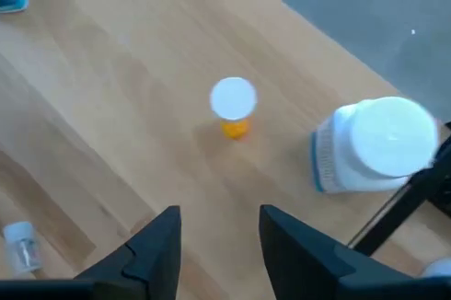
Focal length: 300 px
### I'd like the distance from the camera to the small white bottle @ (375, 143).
5.5 inches or so.

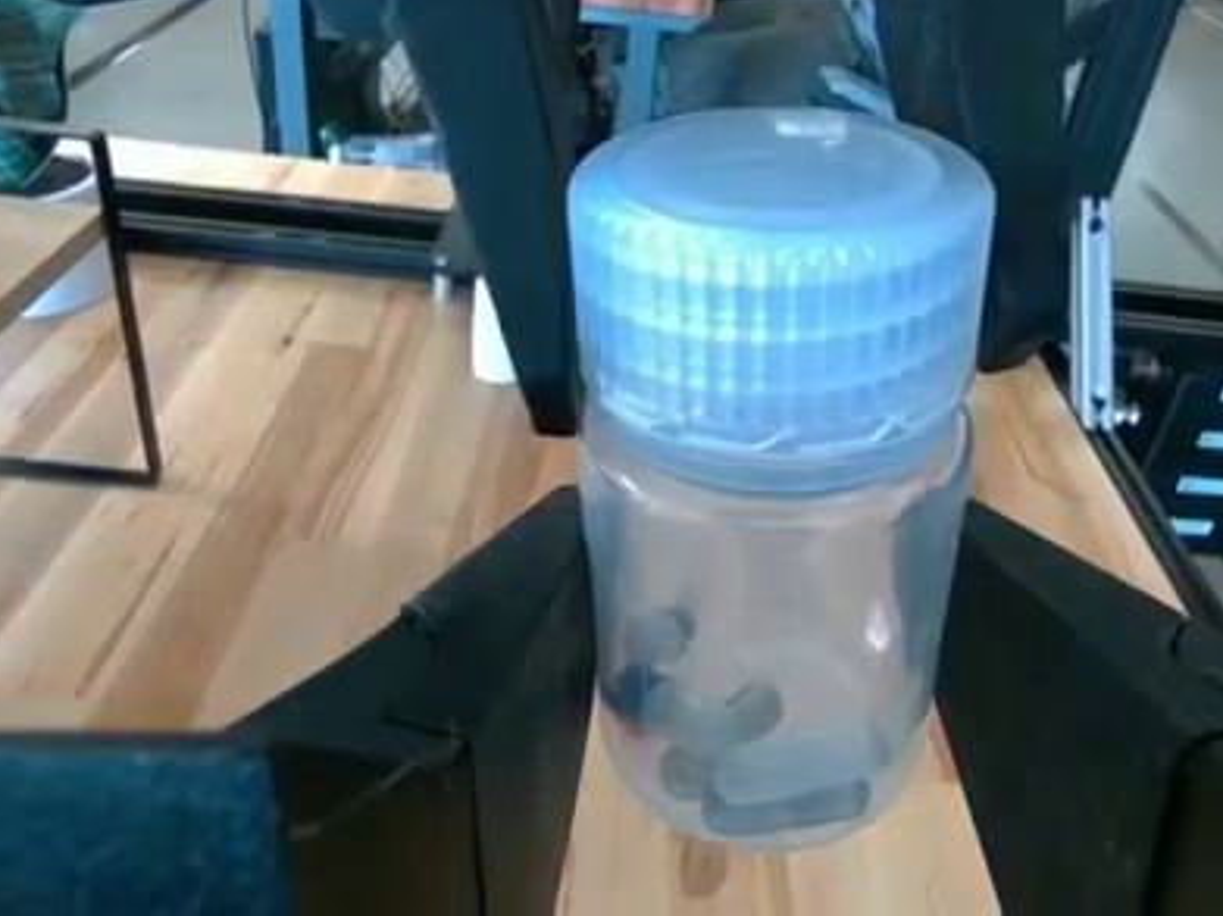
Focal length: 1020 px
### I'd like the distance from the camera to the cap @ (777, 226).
3.0 inches or so.

